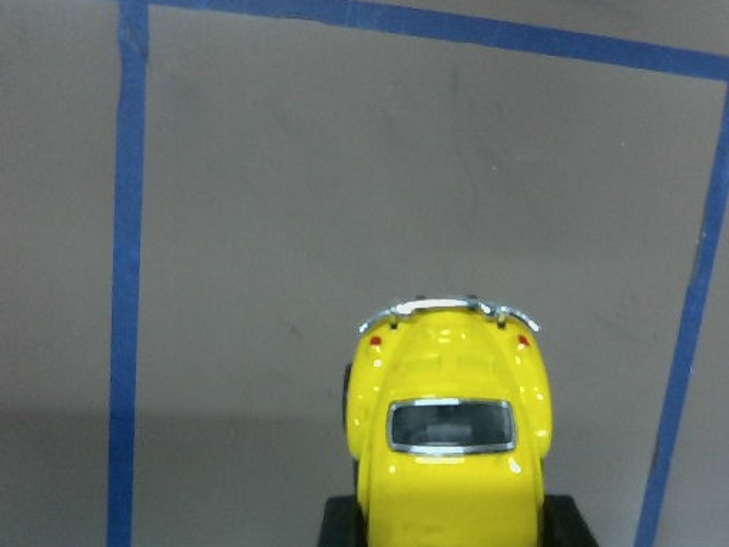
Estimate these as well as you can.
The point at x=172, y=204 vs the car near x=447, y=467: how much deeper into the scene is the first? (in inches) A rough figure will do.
5 inches

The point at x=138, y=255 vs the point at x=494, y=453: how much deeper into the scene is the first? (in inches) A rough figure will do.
5 inches

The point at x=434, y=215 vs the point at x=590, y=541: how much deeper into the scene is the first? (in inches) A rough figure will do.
6 inches

